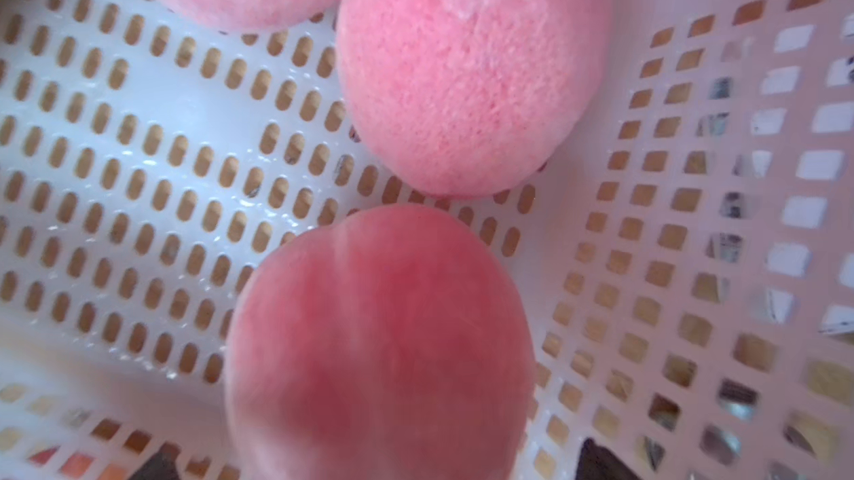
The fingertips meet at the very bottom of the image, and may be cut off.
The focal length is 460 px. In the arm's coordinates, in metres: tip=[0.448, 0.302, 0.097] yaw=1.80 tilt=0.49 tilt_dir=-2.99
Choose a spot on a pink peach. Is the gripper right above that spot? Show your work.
Pink peach: pixel (377, 368)
Where the gripper would land: (382, 472)
Error right in the image ≈ -0.001 m
Error up in the image ≈ 0.021 m
Image right, in the arm's axes = (cos(yaw), sin(yaw)) = (cos(1.80), sin(1.80)) = (-0.227, 0.974)
Image up, in the arm's axes = (-sin(yaw), cos(yaw)) = (-0.974, -0.227)
Move = error right × image right + error up × image up = -0.001 × (-0.227, 0.974) + 0.021 × (-0.974, -0.227) = (-0.020, -0.006) m
New position = tip + move = (0.448, 0.302) + (-0.020, -0.006) = (0.428, 0.296) m
Length of the move = √((-0.020)² + (-0.006)²) = 0.021 m
Lined up (within 0.02 m)? 0.021 ≥ 0.02, so no
